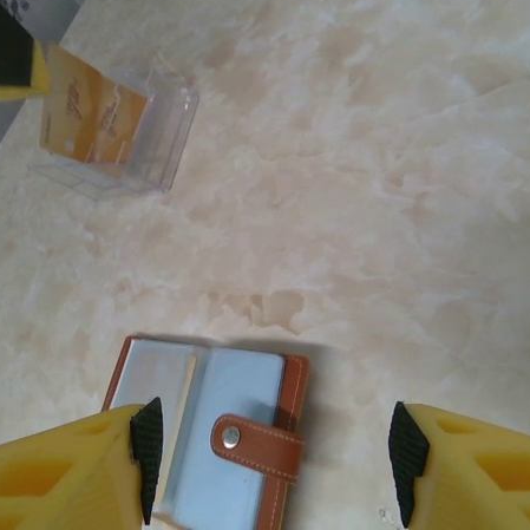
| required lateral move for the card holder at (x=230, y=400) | Left |
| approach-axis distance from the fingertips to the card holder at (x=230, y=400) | 5.1 inches |
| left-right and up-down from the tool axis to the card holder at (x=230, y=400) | Left 0.9 inches; down 4.6 inches |
